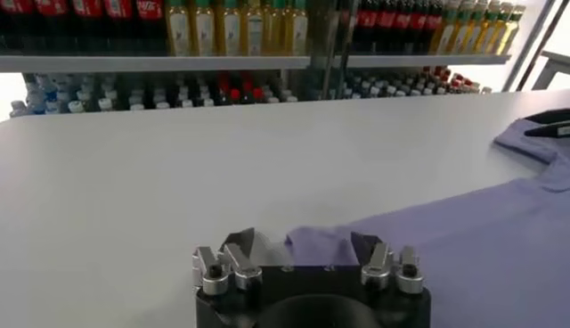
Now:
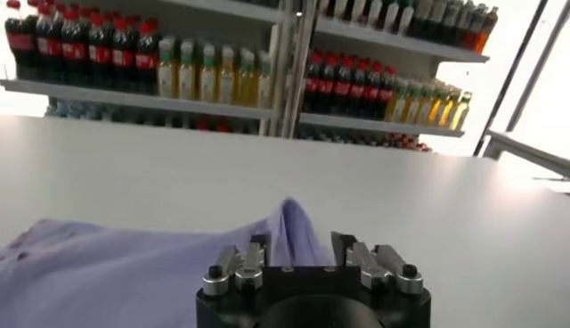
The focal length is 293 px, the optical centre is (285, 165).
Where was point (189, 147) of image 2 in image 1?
[308, 134]
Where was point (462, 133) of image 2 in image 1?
[508, 57]
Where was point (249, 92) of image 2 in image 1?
[280, 35]
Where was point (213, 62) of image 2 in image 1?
[236, 1]
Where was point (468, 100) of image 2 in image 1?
[518, 17]
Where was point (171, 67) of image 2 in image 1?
[185, 13]
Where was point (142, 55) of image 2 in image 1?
[147, 1]
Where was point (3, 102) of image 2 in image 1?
out of view
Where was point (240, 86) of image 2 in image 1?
[271, 30]
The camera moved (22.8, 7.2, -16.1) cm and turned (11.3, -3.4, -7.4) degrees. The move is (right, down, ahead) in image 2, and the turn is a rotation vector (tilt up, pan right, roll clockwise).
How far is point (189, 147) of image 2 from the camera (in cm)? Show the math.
In image 1: (308, 134)
Lens distortion: small
Without the rotation = (308, 134) rotated by (-11.3, 3.4, 7.4) degrees = (326, 196)
Parallax in x = 326 - 189 = 137 px
Pixels from centre = 326 - 285 = 41 px
Depth = (focal length · move right - pixels from centre · move ahead) / parallax = (293 · 22.8 - 41 · (-16.1)) / 137 = (6680.4 - (-660.1)) / 137 = 7340.5 / 137 = 53.6 cm
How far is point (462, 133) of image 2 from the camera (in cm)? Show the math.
In image 1: (508, 57)
Lens distortion: small
Without the rotation = (508, 57) rotated by (-11.3, 3.4, 7.4) degrees = (535, 145)
Parallax in x = 535 - 462 = 73 px
Pixels from centre = 535 - 285 = 250 px
Depth = (focal length · move right - pixels from centre · move ahead) / parallax = (293 · 22.8 - 250 · (-16.1)) / 73 = (6680.4 - (-4025)) / 73 = 10705.4 / 73 = 146.6 cm
